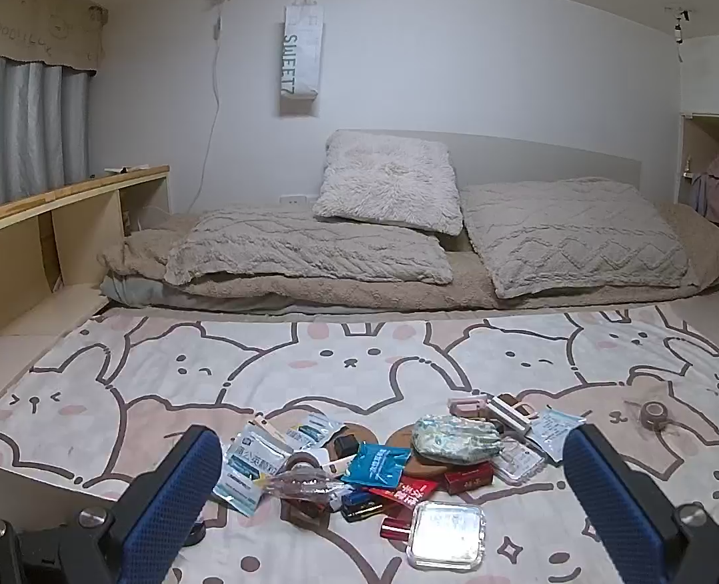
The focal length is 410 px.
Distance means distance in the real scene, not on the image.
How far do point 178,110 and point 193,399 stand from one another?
1018mm

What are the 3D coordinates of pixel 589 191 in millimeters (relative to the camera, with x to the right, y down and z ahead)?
(721, -329, 1117)

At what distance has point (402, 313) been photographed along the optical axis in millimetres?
922

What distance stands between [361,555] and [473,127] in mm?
1243

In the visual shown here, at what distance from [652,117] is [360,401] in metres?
1.55

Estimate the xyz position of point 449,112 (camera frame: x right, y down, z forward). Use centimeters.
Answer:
(27.9, -58.1, 120.3)

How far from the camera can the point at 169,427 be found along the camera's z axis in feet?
1.71

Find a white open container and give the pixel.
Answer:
(20, 481)

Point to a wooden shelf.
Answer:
(13, 248)

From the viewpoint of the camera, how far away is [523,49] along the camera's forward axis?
3.673ft

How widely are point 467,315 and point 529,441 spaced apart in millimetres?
453

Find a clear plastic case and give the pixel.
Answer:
(447,535)

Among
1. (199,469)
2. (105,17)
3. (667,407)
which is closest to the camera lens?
(199,469)

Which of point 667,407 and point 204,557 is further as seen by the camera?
point 667,407

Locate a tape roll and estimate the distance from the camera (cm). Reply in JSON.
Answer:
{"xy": [653, 413], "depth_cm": 48.1}

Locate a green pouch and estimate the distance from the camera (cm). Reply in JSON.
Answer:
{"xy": [457, 438], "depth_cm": 44.1}

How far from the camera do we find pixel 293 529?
379mm

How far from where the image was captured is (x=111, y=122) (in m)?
1.15

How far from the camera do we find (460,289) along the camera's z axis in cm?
93.5

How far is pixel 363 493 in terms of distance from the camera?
40.9 centimetres

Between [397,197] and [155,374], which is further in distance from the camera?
[397,197]

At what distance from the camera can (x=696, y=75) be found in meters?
1.03

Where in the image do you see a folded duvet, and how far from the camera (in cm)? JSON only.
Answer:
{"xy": [393, 248], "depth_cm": 97.3}
